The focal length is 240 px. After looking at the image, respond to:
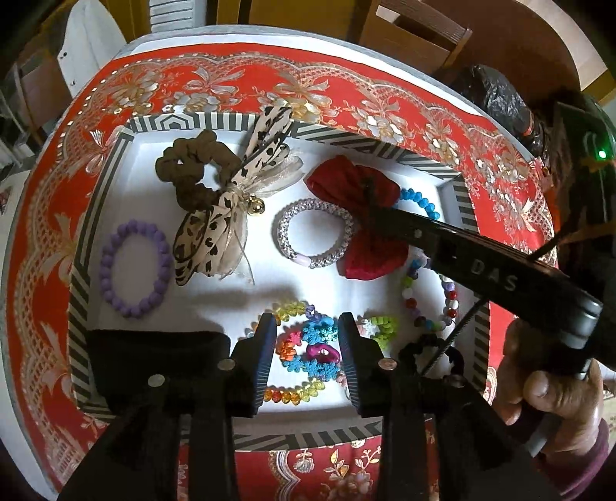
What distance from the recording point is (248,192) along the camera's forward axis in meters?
0.165

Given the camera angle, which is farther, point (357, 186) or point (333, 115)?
point (333, 115)

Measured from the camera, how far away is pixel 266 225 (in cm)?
17.4

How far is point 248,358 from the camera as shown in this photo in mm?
84

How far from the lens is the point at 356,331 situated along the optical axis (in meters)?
0.104

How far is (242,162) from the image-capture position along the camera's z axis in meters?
0.156

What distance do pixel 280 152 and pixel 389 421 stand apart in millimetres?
181

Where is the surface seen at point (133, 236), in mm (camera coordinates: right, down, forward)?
(-134, -17, 145)

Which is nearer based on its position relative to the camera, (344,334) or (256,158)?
(344,334)

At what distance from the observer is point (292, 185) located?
0.618 ft

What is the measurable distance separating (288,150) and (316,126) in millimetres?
30

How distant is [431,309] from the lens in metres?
0.194

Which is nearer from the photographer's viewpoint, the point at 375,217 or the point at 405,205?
the point at 375,217

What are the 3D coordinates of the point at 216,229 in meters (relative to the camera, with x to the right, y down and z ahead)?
(-0.059, -0.019, 0.143)

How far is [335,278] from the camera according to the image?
17.8cm

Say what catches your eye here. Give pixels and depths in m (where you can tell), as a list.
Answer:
- leopard-print bow [227, 216]: 0.150 m
- silver bracelet [316, 233]
- clear bead bracelet [287, 393]
- purple bead bracelet [135, 268]
- brown scrunchie [193, 172]: 0.152 m
- snowflake hair ties [314, 347]

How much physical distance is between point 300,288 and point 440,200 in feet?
0.619
